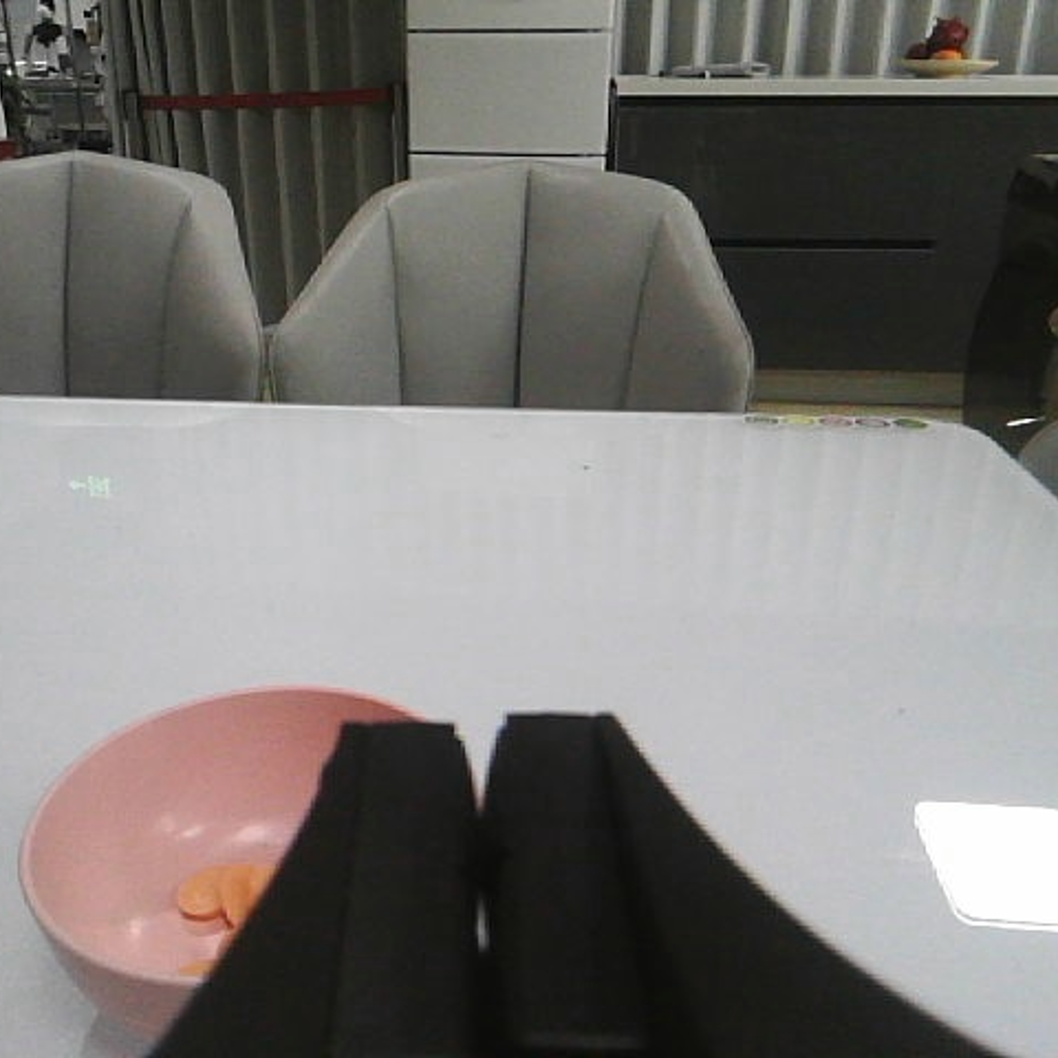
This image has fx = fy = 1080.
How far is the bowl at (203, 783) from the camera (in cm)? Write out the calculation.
Real size ≈ 7.1 cm
Opposite edges: (101, 740), (253, 861)
Size in the image = √((253 - 101)² + (861 - 740)²) = 194 px
Depth = focal length × real size / size in the image = 1080 × 7.1 / 194 = 39.5 cm
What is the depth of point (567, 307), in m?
1.241
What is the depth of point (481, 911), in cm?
10.1
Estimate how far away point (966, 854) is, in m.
0.413
